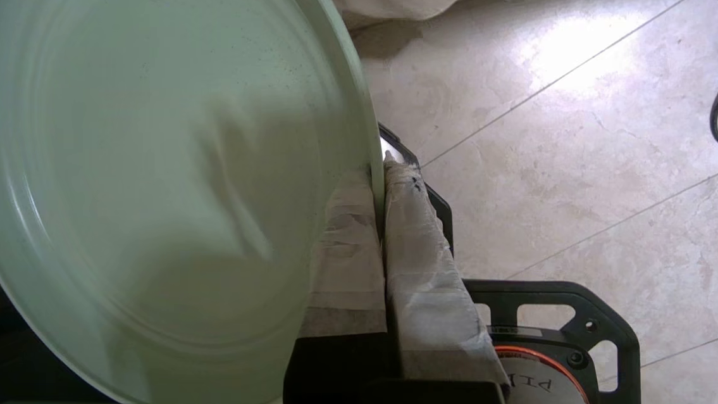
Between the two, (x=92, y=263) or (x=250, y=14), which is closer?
(x=250, y=14)

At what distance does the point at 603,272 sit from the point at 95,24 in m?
0.993

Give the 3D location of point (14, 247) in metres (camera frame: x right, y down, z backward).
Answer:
(-0.155, 0.020, -0.178)

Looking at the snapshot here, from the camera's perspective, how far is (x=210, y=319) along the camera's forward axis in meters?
0.185

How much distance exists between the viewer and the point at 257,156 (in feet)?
0.524

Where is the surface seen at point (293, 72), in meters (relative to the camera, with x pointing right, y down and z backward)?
(-0.023, -0.045, -0.142)

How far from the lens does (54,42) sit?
155 mm

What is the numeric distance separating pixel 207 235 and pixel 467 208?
806mm

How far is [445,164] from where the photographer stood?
91.2 cm

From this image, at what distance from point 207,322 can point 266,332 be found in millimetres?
31

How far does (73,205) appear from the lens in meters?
0.183

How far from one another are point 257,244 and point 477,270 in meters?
0.849

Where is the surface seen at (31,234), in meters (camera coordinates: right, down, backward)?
(-0.150, 0.015, -0.181)

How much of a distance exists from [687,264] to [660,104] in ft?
1.091

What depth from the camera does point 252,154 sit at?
16.0 centimetres

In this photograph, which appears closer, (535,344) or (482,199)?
(535,344)

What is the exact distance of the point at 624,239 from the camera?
2.853 feet

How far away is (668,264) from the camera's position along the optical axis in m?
0.864

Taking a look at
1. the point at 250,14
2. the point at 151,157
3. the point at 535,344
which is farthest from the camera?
the point at 535,344

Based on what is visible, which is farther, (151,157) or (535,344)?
(535,344)

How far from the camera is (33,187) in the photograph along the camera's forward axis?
0.586 feet

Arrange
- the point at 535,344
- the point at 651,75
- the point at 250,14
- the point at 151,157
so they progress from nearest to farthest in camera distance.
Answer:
the point at 250,14, the point at 151,157, the point at 535,344, the point at 651,75

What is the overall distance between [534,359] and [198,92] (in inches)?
9.33
